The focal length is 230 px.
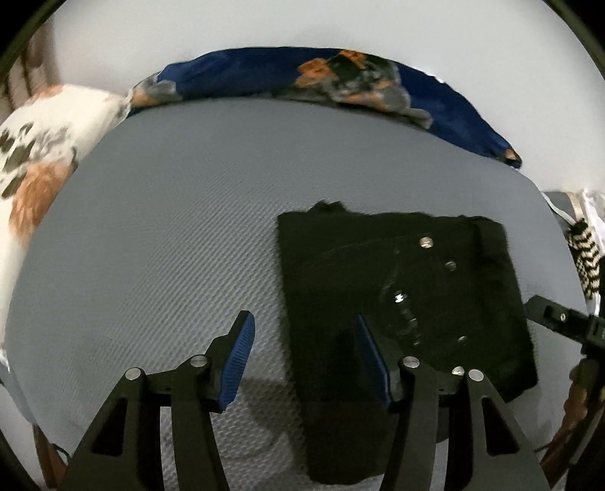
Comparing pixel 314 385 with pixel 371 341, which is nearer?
pixel 371 341

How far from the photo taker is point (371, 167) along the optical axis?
294 mm

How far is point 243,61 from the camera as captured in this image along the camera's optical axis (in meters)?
0.32

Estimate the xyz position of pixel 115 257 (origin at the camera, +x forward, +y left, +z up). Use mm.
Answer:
(188, 198, -3)

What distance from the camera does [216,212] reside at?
0.23 m

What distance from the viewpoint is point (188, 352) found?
0.515 ft

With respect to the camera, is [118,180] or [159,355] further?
[118,180]

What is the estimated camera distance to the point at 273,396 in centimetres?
14.9

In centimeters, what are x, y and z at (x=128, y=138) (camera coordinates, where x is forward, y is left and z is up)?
(30.1, 32.2, 21.5)

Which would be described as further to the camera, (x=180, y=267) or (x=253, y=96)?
(x=253, y=96)

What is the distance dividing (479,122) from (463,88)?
0.09 meters

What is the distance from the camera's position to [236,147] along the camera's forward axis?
11.35 inches

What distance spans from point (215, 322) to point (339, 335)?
0.328 ft

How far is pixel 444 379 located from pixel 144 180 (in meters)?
0.35

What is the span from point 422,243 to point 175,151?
1.093ft

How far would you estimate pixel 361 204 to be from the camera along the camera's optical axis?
10.01 inches

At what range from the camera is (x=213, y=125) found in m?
0.32

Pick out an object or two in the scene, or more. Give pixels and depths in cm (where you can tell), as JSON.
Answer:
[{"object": "white spotted pillow", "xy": [41, 144]}, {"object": "pants", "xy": [401, 286], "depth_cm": 15.3}, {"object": "blue patterned cloth", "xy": [340, 79], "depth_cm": 34.5}, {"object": "grey bed", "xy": [158, 212], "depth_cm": 22.1}]
